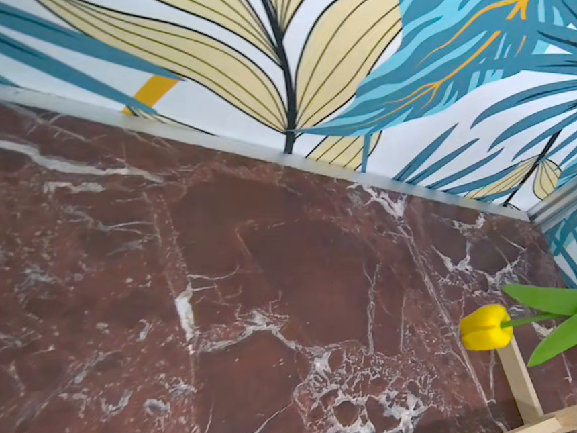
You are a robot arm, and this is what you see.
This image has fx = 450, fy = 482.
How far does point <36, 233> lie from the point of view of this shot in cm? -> 35.3
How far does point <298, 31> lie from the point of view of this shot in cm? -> 42.9
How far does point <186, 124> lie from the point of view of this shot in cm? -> 48.9
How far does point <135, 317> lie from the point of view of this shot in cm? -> 34.9
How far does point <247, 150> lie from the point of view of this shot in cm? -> 50.0
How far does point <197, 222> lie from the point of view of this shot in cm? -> 41.6
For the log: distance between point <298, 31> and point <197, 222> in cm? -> 18.1
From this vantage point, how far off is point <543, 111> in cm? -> 57.3
